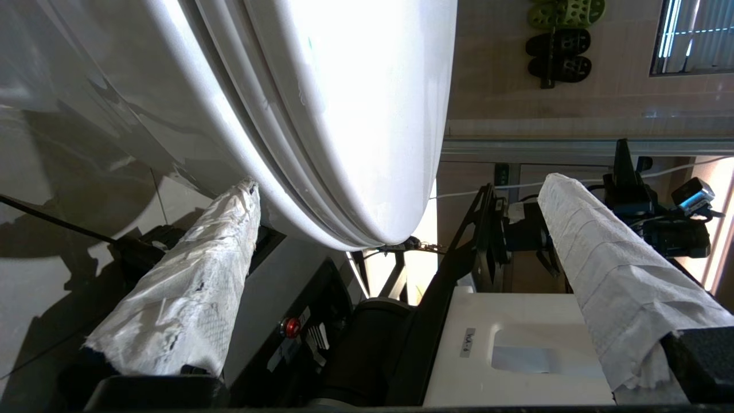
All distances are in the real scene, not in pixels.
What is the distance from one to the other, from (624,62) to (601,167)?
1.617 ft

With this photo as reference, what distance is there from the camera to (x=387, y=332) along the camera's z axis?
464mm

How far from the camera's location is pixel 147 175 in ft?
1.807

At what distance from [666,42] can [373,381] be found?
1547mm

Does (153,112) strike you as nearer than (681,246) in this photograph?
Yes

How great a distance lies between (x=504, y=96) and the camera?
153.9cm

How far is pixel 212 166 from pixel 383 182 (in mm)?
93

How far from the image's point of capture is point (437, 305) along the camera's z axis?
0.441 m

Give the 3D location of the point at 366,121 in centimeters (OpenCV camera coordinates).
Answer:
(-0.2, -4.7, 18.7)

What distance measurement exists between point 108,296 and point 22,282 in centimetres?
10.4

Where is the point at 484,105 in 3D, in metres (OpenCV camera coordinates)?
(0.488, -0.463, 1.586)

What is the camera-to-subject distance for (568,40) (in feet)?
4.439

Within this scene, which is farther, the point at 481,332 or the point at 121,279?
the point at 121,279

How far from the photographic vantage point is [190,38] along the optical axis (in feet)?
0.404

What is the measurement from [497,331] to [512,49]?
1.392m

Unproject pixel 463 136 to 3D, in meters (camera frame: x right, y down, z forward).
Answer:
(0.332, -0.275, 1.321)

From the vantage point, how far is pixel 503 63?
4.903 ft

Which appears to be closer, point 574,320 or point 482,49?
point 574,320

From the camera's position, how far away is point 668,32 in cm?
126.8

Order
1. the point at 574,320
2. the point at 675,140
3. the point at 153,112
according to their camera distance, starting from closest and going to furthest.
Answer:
1. the point at 153,112
2. the point at 574,320
3. the point at 675,140

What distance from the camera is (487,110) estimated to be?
1.587m

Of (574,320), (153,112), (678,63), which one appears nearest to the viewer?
(153,112)

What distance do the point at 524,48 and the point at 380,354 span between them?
4.653ft
